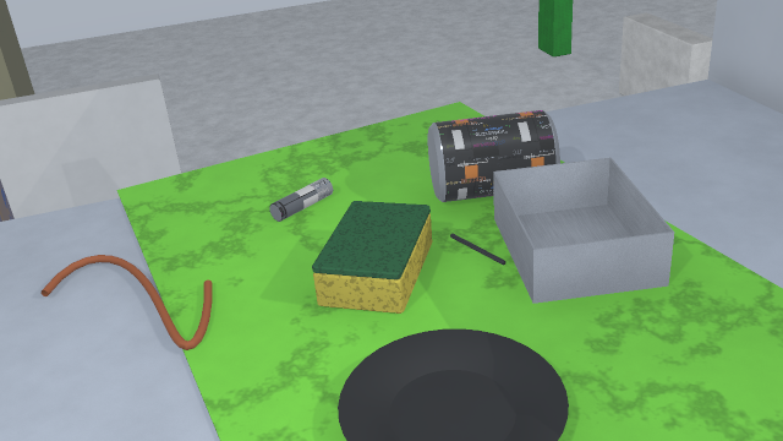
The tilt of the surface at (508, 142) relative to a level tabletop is 48°.
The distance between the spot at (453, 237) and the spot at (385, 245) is 0.091 metres.
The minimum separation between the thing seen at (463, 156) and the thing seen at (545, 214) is 0.015 metres.
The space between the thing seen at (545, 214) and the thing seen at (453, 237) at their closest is 0.007 metres.
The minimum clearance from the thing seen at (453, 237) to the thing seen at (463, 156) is 0.044 metres.
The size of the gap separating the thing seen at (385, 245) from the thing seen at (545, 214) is 0.060 metres.
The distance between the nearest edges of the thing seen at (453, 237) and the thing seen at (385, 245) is 0.017 metres.
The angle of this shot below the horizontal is 29°.
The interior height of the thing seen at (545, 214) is 0.046 metres.
